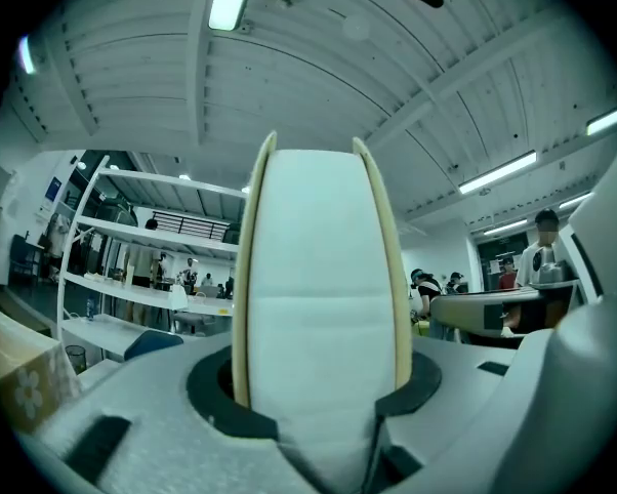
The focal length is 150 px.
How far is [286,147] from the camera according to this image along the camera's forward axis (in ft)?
5.812

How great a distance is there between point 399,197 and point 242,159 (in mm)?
2636

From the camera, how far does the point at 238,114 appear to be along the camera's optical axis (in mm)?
1297

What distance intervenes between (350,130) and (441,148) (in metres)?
1.202

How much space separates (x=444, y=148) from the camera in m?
1.347

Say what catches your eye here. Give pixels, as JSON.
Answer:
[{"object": "book", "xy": [322, 316]}]

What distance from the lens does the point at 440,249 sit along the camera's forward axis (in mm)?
3031

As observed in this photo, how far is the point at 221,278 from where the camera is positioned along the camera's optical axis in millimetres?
4691

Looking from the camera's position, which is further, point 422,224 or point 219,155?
point 422,224

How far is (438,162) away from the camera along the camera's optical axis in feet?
5.181

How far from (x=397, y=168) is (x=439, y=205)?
51.99 inches

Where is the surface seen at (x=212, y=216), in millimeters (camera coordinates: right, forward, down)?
(-1013, 1479, -319)

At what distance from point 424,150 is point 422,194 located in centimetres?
105.8

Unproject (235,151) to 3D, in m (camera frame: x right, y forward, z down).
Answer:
(-0.954, 1.715, -1.238)

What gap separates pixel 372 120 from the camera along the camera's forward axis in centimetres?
129.4

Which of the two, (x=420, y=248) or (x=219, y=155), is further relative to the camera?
(x=420, y=248)

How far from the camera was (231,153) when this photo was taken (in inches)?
66.73

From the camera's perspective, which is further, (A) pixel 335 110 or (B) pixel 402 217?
(B) pixel 402 217
